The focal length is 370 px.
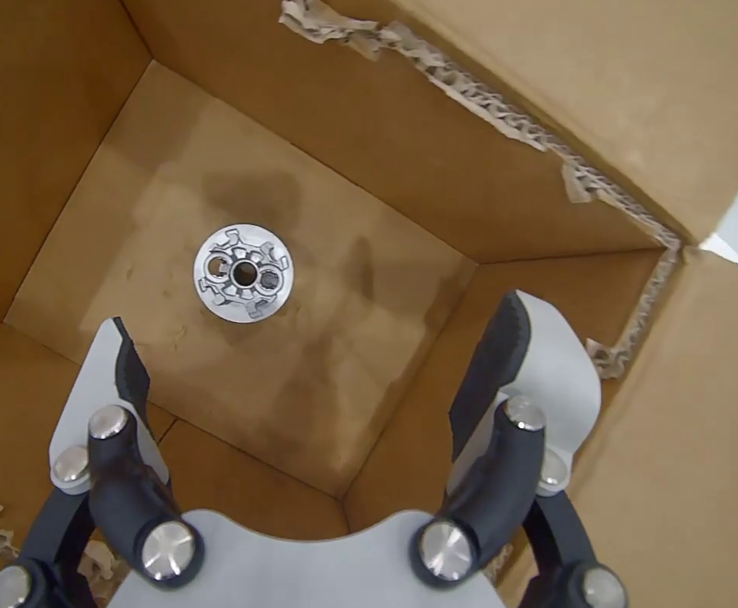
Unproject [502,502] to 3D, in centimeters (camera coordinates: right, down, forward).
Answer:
(2.2, 3.4, 6.7)

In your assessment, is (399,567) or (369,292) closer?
(399,567)

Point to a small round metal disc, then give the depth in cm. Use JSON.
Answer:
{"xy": [243, 274], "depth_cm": 26.3}

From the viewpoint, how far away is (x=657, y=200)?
0.147 m

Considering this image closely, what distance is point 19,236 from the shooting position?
0.705ft

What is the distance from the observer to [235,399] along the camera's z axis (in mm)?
276

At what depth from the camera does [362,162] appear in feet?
0.789

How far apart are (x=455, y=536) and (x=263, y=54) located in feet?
0.700

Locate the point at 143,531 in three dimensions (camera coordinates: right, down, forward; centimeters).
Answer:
(-3.9, 4.0, 6.1)

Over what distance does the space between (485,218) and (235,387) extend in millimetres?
210

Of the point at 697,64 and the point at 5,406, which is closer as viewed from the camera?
the point at 697,64

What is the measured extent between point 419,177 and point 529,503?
18.6 cm

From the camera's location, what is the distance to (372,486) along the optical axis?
0.279m

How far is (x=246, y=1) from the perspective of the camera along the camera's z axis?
14.4 cm

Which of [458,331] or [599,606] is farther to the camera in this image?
[458,331]

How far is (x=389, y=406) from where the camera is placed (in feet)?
0.987

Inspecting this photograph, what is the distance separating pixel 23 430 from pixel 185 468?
9.2cm

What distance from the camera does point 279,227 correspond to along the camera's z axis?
272mm
